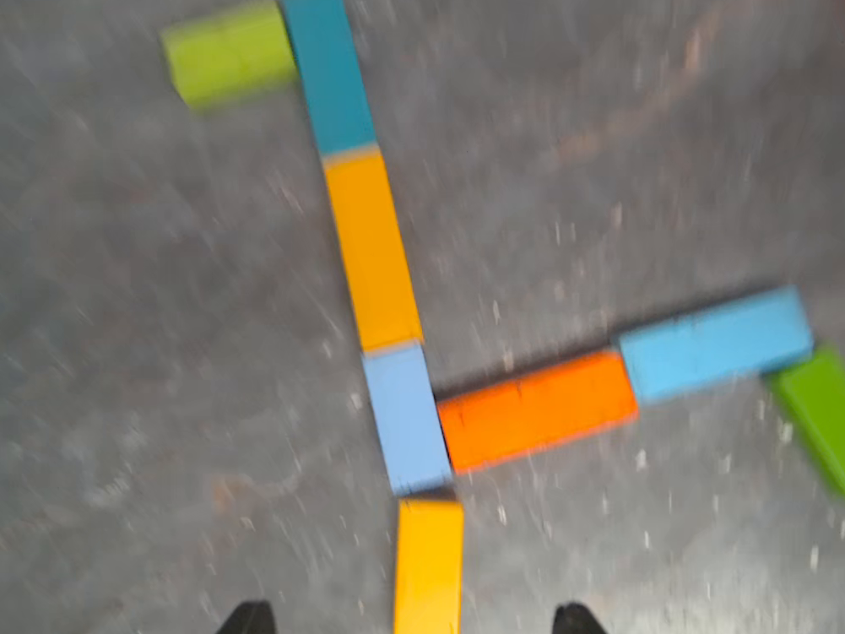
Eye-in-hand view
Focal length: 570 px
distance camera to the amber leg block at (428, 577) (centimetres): 25.2
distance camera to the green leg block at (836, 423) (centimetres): 25.8
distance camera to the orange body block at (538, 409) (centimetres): 26.2
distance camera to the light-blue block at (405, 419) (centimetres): 26.2
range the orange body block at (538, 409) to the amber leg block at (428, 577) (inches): 3.4
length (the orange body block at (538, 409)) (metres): 0.089
